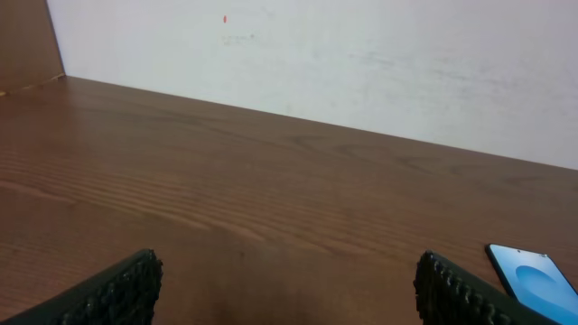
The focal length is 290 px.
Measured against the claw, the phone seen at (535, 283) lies right.
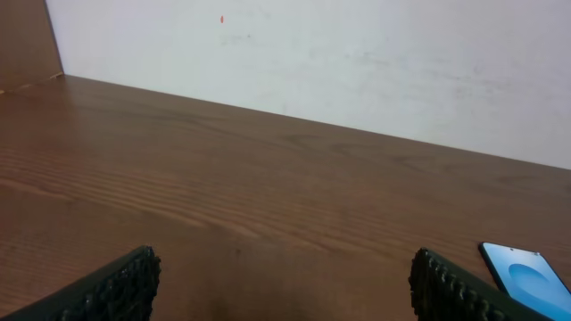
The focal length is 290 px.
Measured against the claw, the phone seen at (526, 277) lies right.
